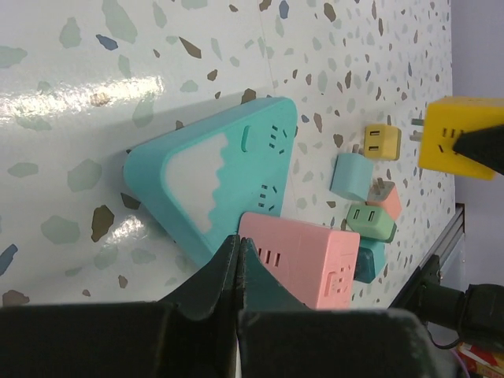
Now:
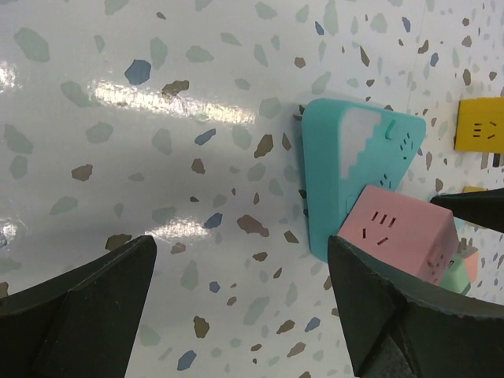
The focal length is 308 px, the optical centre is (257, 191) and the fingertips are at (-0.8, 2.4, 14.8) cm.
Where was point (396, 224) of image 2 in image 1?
[282, 261]
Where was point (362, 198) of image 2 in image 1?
[242, 233]
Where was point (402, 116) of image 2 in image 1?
[258, 113]
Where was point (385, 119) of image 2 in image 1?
[233, 134]
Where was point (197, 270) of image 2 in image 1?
out of view
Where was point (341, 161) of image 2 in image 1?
[192, 218]
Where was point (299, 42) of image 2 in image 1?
[85, 73]
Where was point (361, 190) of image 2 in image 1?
[238, 222]
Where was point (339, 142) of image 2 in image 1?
[177, 203]
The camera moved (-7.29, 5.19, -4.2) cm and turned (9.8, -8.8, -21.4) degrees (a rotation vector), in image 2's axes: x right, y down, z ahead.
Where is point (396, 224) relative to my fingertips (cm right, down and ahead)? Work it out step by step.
In image 1: (282, 261)
Lens distortion: small
Without the rotation = (282, 261) rotated by (-9.8, 8.8, 21.4) degrees = (292, 334)
Parallax in y = 334 − 224 = 110 px
Pixels from centre = 334 − 191 = 143 px
Depth = (focal length × move down − pixels from centre × move ahead) ÷ parallax = (308 × 5.19 − 143 × (-4.2)) ÷ 110 = (1598.52 − (-600.6)) ÷ 110 = 2199.12 ÷ 110 = 20.0 cm
Right of the camera = (x − centre x) × depth ÷ focal length = (396 − 257) × 20.0 ÷ 308 = 9.0 cm
Down from the camera = (y − centre y) × depth ÷ focal length = (224 − 191) × 20.0 ÷ 308 = 2.1 cm
Offset = (right, down, depth) − fingertips = (9.0, 2.1, 20.0) − (-0.8, 2.4, 14.8) = (9.8, -0.3, 5.2) cm
Between the fingers? no
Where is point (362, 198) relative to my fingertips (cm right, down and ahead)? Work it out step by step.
In image 1: (242, 233)
Lens distortion: small
Without the rotation = (242, 233) rotated by (-9.8, 8.8, 21.4) degrees = (264, 287)
Parallax in x = 264 − 362 = -98 px
Pixels from centre = 264 − 257 = 7 px
Depth = (focal length × move right − pixels from centre × move ahead) ÷ parallax = (308 × (-7.29) − 7 × (-4.2)) ÷ (-98) = (-2245.32 − (-29.4)) ÷ (-98) = -2215.92 ÷ (-98) = 22.6 cm
Right of the camera = (x − centre x) × depth ÷ focal length = (362 − 257) × 22.6 ÷ 308 = 7.7 cm
Down from the camera = (y − centre y) × depth ÷ focal length = (198 − 191) × 22.6 ÷ 308 = 0.5 cm
Offset = (right, down, depth) − fingertips = (7.7, 0.5, 22.6) − (-0.8, 2.4, 14.8) = (8.5, -1.9, 7.8) cm
Between the fingers? no
